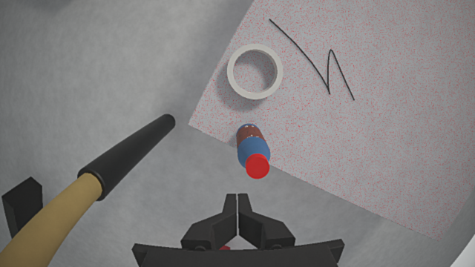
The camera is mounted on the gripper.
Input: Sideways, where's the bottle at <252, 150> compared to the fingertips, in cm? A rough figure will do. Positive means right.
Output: 2
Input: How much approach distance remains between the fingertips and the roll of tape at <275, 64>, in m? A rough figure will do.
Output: 0.25
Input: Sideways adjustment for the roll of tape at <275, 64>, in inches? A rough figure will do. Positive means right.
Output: 3
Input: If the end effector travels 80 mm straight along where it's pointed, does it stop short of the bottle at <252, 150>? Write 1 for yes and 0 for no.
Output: 1
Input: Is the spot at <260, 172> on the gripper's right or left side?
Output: right
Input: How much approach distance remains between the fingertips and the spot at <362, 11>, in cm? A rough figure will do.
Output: 27
